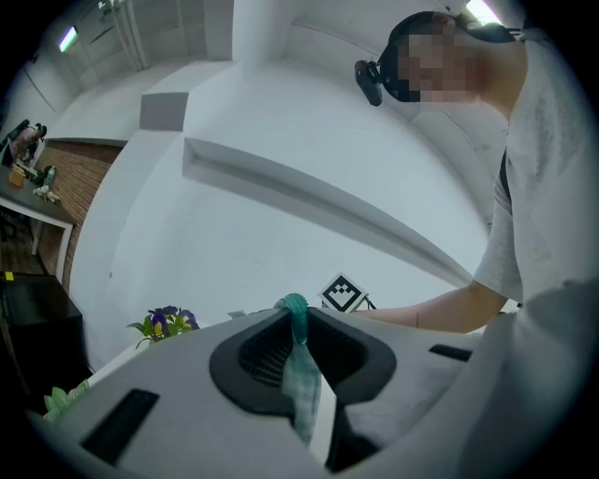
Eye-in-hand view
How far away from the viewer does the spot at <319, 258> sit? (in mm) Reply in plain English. From where the picture was taken, the spot at <319, 258> is about 720 millimeters away.
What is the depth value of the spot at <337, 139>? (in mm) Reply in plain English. The spot at <337, 139> is at a depth of 727 millimeters.
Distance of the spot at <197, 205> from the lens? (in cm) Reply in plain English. The spot at <197, 205> is at a depth of 61.8 centimeters.
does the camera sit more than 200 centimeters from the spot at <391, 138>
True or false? false
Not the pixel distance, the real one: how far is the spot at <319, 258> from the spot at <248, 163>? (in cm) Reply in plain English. The segment joining the spot at <319, 258> and the spot at <248, 163> has a length of 60.9 centimeters.
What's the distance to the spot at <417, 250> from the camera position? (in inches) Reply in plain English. From where the picture was taken, the spot at <417, 250> is about 36.9 inches away.
